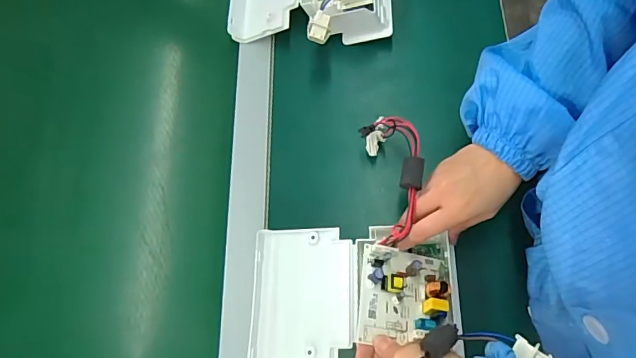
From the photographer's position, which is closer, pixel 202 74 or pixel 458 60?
pixel 458 60

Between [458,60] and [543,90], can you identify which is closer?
[543,90]

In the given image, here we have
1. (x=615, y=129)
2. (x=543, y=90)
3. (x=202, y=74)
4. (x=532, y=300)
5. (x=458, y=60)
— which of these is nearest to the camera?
(x=615, y=129)

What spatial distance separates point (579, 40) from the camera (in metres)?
0.331

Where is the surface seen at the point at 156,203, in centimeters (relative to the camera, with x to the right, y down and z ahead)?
(-17.9, 2.6, 52.0)

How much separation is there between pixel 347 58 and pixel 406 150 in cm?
14.0

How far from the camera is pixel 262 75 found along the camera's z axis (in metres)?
0.537

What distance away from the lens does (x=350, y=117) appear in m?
0.523

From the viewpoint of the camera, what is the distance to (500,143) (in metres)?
0.363

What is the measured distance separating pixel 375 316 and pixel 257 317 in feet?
0.354

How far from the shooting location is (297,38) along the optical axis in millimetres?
529

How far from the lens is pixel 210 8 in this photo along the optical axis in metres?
1.529

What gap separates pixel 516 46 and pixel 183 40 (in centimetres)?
129.4

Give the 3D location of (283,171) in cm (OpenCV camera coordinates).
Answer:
(-3.8, -0.9, 51.5)

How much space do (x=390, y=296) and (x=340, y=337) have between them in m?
0.057

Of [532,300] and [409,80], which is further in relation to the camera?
[409,80]

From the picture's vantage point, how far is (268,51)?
53.3cm

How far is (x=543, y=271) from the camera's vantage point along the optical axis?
0.369m

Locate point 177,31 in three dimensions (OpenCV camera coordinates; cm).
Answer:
(-46.0, -49.1, 149.1)

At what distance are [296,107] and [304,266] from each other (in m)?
0.202

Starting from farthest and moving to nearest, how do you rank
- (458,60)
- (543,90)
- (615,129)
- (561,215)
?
1. (458,60)
2. (543,90)
3. (561,215)
4. (615,129)

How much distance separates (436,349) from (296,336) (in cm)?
13.9

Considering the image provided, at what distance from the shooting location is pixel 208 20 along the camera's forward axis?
1531mm
